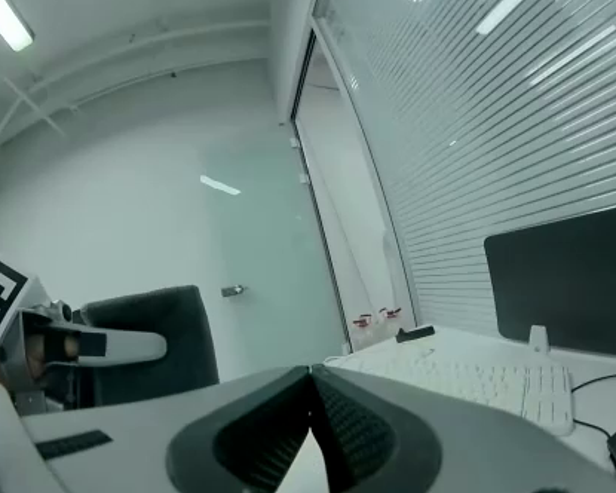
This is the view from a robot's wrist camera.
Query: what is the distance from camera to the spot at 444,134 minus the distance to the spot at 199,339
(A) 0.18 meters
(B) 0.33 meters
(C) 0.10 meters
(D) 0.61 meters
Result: B
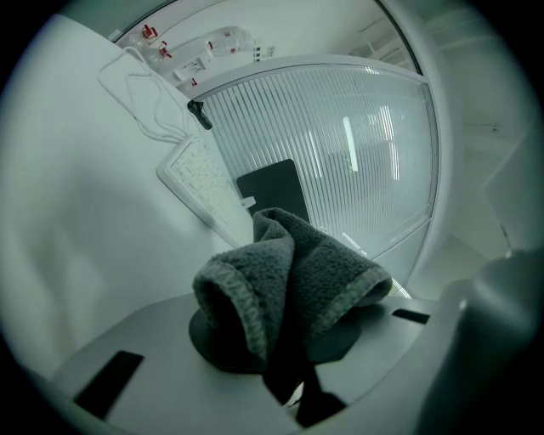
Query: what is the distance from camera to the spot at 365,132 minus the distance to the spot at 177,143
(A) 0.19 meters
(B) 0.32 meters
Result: B
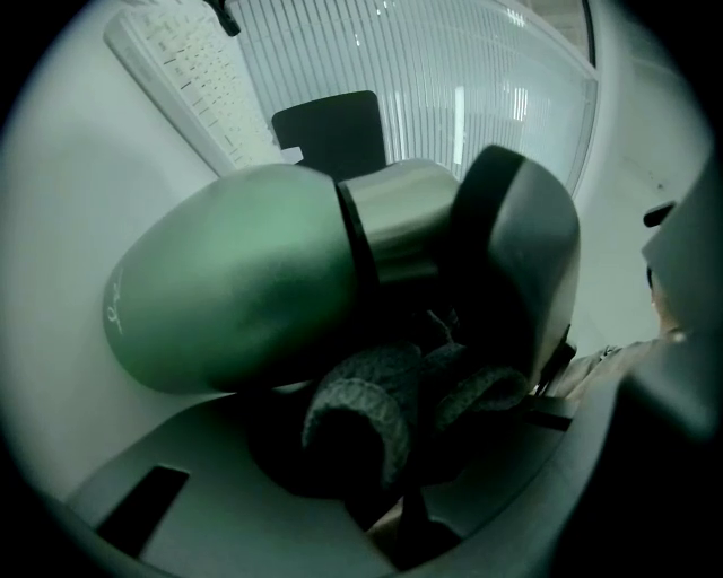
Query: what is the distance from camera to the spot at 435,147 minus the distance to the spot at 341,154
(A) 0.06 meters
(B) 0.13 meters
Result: A
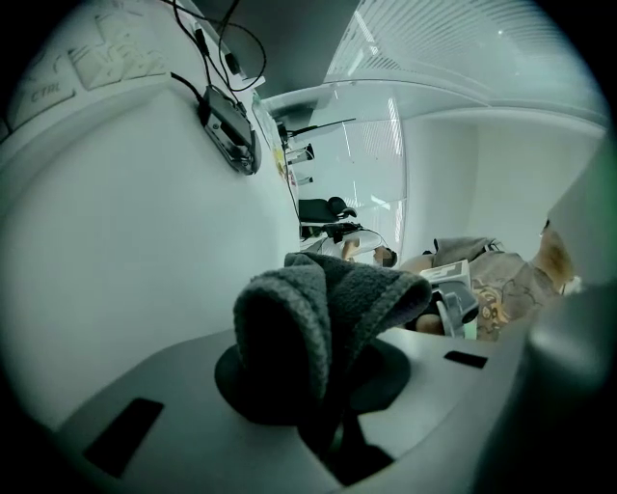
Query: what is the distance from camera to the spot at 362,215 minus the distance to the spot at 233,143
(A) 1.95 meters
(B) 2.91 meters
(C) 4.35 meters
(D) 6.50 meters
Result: A
